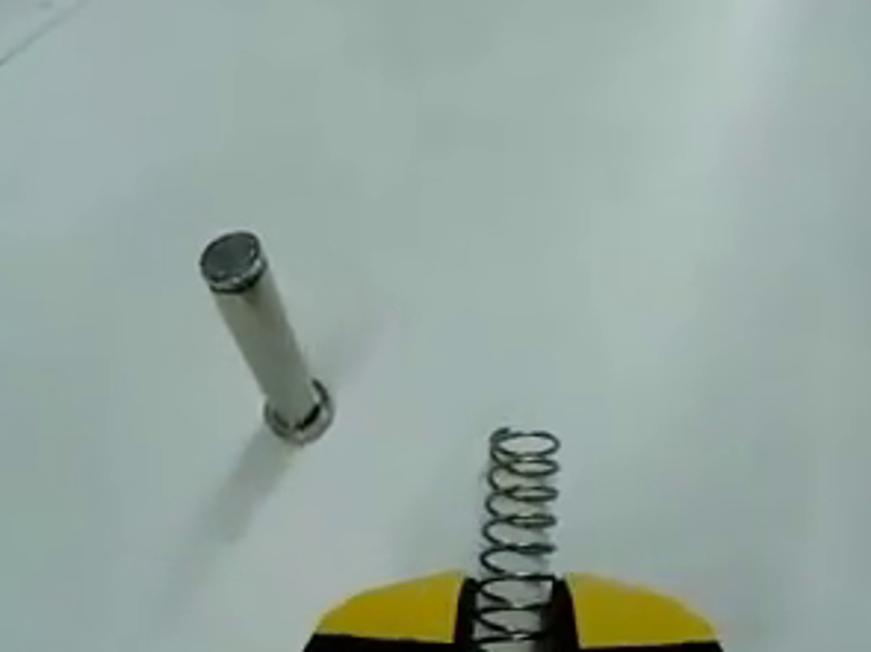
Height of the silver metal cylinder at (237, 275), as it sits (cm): 5.7
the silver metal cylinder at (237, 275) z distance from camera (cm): 9.8
